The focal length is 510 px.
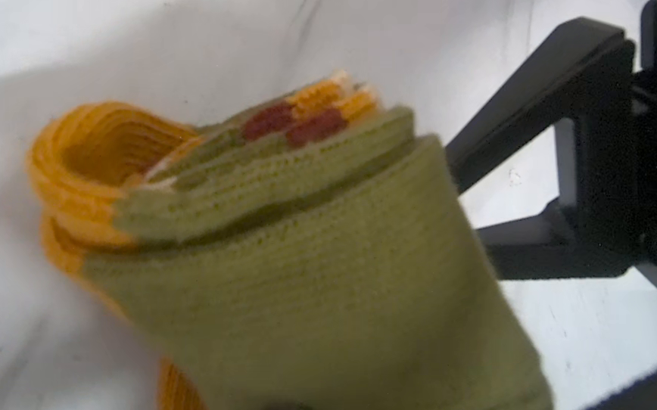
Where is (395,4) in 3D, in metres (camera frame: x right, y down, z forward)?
(0.024, -0.070, 0.187)

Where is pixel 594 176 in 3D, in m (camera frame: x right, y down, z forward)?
(0.070, -0.008, 0.142)

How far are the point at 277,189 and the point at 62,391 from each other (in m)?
0.06

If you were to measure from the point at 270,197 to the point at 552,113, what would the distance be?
87mm

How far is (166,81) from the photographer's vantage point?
114mm

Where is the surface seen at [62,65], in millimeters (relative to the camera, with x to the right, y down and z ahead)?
(-54, -26, 97)

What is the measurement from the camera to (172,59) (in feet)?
0.38

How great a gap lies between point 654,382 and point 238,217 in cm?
6.2

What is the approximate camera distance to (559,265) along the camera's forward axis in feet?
0.51

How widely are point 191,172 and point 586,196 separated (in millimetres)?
114

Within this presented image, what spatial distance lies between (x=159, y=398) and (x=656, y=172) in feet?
0.45

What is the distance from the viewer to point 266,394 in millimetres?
86

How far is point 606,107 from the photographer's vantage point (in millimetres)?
133

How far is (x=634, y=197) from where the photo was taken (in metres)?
0.15

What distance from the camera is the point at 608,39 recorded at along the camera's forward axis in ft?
0.41

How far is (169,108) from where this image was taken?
0.372 ft

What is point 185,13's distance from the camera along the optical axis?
4.68 inches
